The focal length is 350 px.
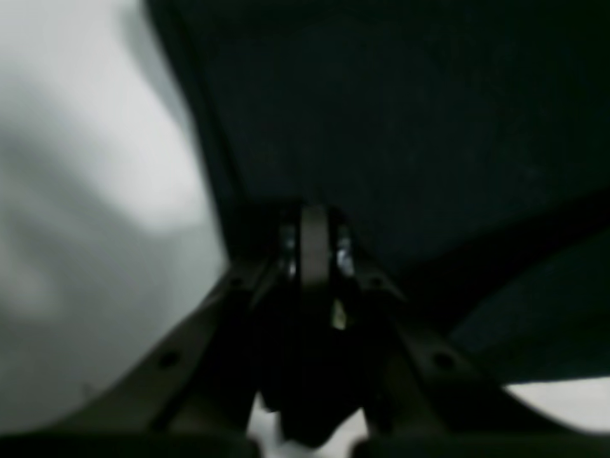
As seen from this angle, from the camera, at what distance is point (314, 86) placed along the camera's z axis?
13.3 centimetres

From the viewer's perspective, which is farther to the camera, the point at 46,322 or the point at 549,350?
the point at 46,322

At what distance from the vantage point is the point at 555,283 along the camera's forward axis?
127 mm

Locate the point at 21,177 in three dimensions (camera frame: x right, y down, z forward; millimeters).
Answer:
(-134, -25, 163)

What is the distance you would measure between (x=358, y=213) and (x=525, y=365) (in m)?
0.084

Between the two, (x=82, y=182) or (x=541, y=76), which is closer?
(x=541, y=76)

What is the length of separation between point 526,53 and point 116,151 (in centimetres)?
16.5

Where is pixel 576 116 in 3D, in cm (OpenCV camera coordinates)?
(9.3, -3.9, 11.7)

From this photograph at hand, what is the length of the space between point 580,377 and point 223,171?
16.1 centimetres

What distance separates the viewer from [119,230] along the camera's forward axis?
0.162 m

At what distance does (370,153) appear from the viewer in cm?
13.4

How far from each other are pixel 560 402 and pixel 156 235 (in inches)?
7.07

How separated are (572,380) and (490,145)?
9.3 centimetres

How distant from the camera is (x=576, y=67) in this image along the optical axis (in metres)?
0.113

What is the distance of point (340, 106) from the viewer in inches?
5.23

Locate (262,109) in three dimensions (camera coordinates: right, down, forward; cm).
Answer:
(-1.7, -4.8, 14.0)

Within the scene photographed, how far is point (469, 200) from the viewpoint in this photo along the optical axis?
13.1 cm

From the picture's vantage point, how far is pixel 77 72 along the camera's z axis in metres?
0.147

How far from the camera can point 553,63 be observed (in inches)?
4.51

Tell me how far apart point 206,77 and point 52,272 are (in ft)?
0.411
